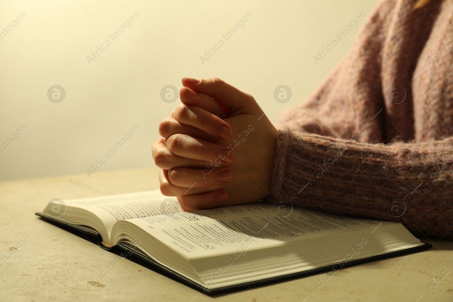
Prompt: Which is nearer to the camera, would you say: pixel (199,135) or the open book?
Response: The open book is nearer.

Prompt: how far away is pixel (429,204) from the camera in this shot
A rough figure will do.
Response: 40 cm or so.

Prompt: How far do you reckon pixel (199,135) is from the open book near (232,237)? A rough figure will do.
Response: Estimated: 12 cm.

Prompt: Please verify whether the lens is less than 27 cm from pixel (83,224).
Response: no

Prompt: How much distance separates the camera from pixel (395,220)? A rough figure will do.
Response: Depth: 41 cm.

Prompt: Compute the norm of the vector from pixel (83,224) to pixel (429,204). A rough figure will do.
Response: 30 cm

